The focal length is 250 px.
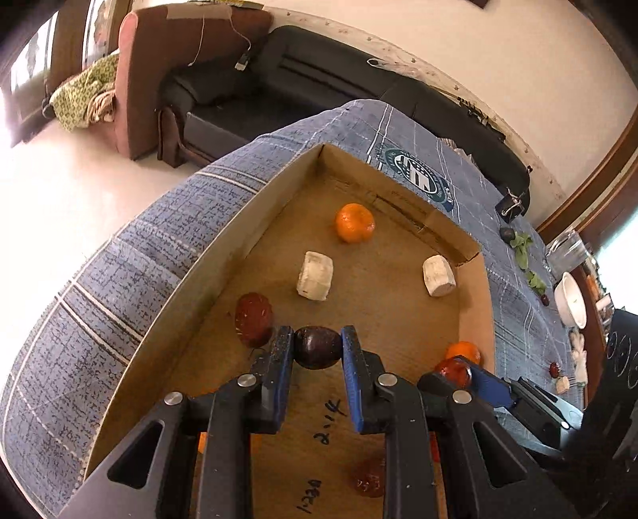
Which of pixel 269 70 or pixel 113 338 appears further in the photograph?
pixel 269 70

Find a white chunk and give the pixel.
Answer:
(563, 384)

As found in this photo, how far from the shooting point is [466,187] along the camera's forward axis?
1.391ft

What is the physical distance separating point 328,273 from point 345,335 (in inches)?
1.65

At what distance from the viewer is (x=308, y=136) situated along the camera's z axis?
260mm

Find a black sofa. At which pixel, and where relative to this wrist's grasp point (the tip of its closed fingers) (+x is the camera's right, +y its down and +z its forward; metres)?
(319, 76), offset (0.009, -1.060, 0.885)

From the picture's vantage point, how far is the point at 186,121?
85.6cm

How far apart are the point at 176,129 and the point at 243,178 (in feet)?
3.837

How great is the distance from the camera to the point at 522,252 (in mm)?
373

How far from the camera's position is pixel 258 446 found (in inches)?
3.85

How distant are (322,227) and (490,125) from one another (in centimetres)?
150.6

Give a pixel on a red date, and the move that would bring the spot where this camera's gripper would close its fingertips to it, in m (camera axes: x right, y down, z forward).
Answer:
[254, 313], offset (-0.033, -0.011, -0.007)

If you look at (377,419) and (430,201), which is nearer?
(377,419)

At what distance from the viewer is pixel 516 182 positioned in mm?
996

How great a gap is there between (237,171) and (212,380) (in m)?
0.163

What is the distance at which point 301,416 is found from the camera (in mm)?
115

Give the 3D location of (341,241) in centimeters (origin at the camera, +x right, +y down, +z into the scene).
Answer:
(1.9, -2.2, 19.3)

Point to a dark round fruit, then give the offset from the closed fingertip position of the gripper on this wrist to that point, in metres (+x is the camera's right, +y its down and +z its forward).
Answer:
(318, 347), offset (0.000, 0.001, -0.023)

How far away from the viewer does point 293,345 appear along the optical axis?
0.109 meters

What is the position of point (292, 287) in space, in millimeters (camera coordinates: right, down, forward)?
(-16, 12, 155)

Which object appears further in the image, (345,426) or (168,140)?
(168,140)

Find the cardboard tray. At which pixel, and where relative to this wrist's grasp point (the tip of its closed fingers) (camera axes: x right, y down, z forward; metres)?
(255,208), offset (-0.038, -0.072, 0.013)

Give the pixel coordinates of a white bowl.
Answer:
[572, 296]
